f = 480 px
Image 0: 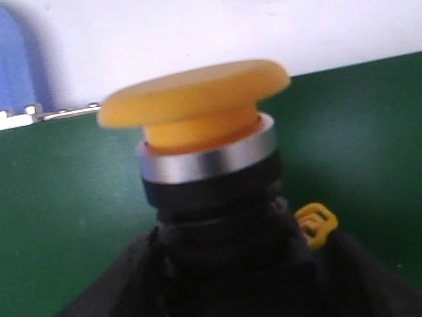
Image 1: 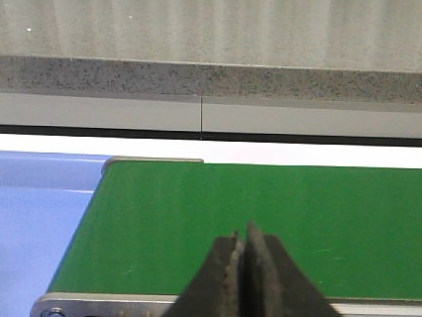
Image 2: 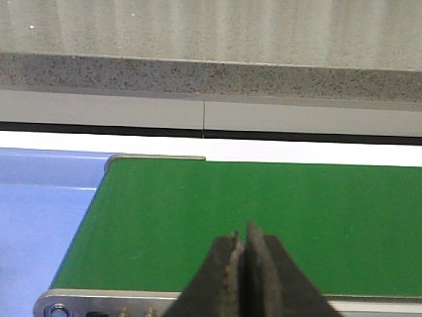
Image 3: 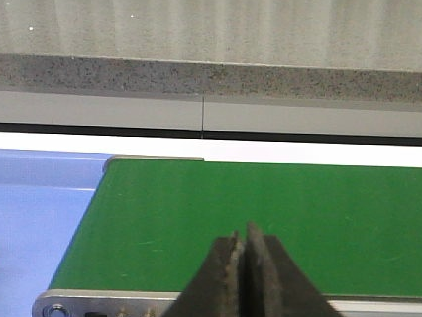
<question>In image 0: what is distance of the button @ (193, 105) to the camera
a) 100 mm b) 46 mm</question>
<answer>a)</answer>
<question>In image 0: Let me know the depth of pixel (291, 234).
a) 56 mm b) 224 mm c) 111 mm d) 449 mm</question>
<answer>c)</answer>
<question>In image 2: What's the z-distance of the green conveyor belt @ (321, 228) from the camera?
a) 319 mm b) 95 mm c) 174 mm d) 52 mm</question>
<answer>a)</answer>
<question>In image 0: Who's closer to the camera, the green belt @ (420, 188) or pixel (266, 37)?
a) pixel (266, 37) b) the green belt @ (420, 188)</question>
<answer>b)</answer>
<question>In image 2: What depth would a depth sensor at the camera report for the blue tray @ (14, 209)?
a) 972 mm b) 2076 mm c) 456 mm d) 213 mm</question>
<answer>c)</answer>
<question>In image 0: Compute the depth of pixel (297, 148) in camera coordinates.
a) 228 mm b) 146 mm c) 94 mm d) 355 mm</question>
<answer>a)</answer>
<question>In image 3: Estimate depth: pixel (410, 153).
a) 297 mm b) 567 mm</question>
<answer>b)</answer>
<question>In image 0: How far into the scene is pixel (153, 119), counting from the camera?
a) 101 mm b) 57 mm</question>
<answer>a)</answer>
